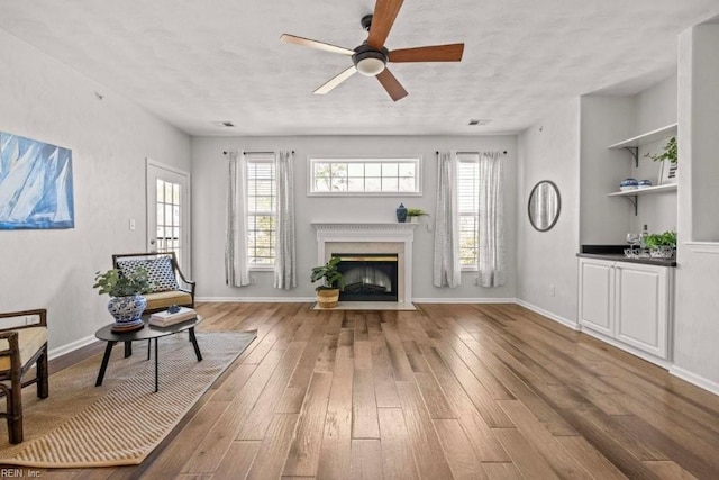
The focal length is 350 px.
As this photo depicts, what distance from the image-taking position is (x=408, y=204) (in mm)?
5691

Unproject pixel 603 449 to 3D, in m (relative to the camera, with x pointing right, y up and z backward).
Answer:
(1.27, -1.08, -1.80)

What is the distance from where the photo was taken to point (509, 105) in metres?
4.34

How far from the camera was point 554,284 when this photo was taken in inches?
181

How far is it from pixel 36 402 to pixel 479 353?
3387 mm

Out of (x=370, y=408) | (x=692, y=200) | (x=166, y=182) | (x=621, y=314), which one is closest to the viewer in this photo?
(x=370, y=408)

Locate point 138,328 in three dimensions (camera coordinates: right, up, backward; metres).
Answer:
(-1.63, -0.66, -2.56)

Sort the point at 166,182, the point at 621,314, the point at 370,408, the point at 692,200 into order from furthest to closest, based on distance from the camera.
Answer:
1. the point at 166,182
2. the point at 621,314
3. the point at 692,200
4. the point at 370,408

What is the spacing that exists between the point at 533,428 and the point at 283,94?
389 cm

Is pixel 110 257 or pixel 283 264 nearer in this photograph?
pixel 110 257

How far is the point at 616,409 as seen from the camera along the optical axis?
2.21 meters

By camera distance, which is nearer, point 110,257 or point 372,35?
point 372,35

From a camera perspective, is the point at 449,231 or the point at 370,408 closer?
the point at 370,408

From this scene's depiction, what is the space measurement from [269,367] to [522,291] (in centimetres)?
421

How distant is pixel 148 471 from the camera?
1638 millimetres

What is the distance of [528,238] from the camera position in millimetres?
5277

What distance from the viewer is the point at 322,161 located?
5.70m

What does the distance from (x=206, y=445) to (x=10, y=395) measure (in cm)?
110

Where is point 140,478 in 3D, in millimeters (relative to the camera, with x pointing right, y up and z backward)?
(-1004, -1094, -1593)

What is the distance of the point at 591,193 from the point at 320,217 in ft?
12.2

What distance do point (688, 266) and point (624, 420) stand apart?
1.46 m

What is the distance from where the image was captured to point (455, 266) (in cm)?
555

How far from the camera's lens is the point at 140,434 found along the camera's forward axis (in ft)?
6.29
